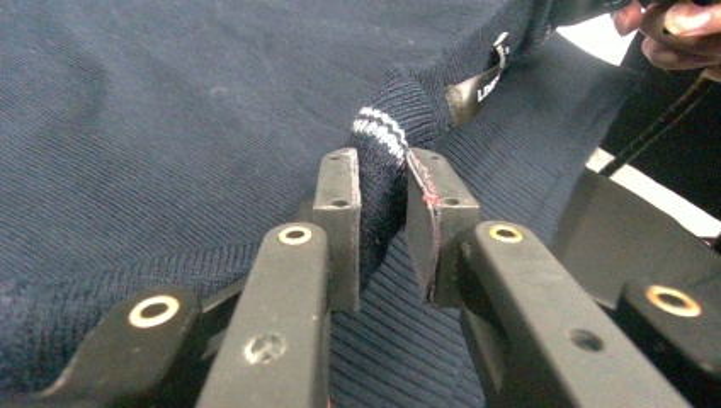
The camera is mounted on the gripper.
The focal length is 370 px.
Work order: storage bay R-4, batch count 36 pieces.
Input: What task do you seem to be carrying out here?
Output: I seem to be gripping and handling a piece of dark blue knitwear, perhaps to fold it or spread it out.
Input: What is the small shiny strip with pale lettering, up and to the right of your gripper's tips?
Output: It looks like a sewn-in label.
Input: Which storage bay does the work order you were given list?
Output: The work order lists storage bay R-4.
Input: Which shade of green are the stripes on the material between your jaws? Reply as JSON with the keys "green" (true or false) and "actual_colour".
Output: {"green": false, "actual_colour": "white"}
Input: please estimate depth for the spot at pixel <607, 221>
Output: Around 7.5 in
